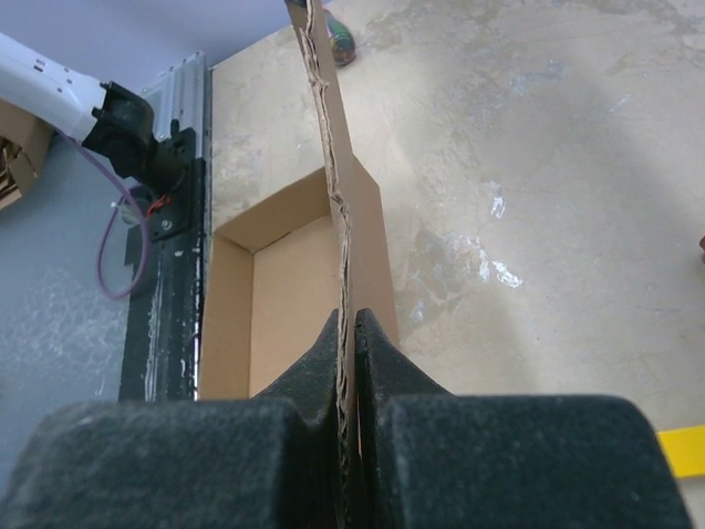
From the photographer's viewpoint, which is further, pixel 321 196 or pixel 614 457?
pixel 321 196

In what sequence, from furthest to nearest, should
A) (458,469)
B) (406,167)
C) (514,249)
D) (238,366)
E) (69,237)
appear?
(69,237)
(406,167)
(238,366)
(514,249)
(458,469)

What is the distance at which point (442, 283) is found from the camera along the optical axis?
41.6 centimetres

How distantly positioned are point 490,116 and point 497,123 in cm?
1.3

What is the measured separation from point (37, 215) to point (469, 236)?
76.7cm

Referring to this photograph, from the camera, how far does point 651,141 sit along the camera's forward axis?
0.393 metres

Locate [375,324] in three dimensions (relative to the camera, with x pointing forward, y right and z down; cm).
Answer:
(12.6, 0.7, 1.7)

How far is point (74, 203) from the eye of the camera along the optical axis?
744mm

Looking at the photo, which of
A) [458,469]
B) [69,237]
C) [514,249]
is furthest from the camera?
[69,237]

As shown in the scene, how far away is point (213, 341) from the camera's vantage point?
43.1cm

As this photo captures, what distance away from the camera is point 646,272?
1.138ft

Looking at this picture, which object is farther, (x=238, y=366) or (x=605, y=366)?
(x=238, y=366)

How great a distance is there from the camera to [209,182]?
632 millimetres

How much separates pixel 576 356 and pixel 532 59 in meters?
0.343

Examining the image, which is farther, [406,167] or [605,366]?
[406,167]

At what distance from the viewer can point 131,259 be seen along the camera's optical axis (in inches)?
24.17

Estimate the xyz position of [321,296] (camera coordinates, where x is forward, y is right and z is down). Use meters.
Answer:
(0.443, -0.031, 0.032)

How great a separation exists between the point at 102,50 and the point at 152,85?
0.092 m

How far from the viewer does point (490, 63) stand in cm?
51.3

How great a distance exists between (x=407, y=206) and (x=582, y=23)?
28.9cm

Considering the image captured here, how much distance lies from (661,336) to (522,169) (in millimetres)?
198

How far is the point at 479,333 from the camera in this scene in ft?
1.250

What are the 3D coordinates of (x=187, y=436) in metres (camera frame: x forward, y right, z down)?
(0.032, -0.012, 0.013)
